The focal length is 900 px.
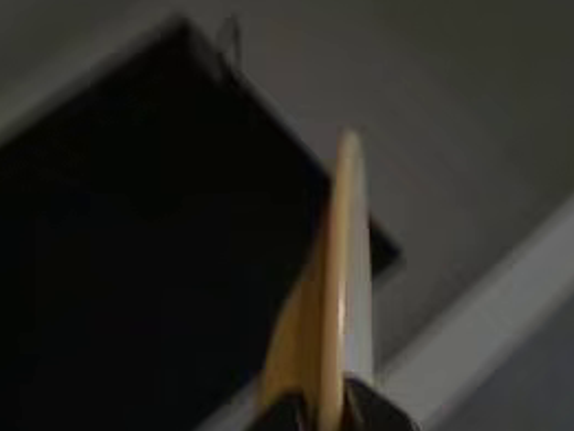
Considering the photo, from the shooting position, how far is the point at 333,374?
106mm

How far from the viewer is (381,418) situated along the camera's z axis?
9.7 centimetres

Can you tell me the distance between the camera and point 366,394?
10.2 cm

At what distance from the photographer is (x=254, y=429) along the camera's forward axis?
3.79 inches
